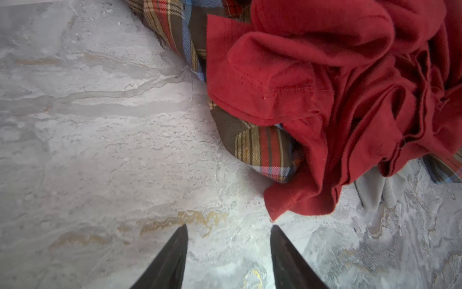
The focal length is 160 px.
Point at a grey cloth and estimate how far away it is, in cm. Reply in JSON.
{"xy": [376, 188], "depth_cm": 20.4}
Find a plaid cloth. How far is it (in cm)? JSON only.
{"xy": [263, 147], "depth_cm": 14.8}
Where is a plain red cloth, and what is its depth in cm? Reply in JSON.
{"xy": [349, 71], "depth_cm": 14.7}
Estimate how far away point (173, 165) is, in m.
0.148
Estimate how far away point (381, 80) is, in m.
0.144
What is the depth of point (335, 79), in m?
0.155
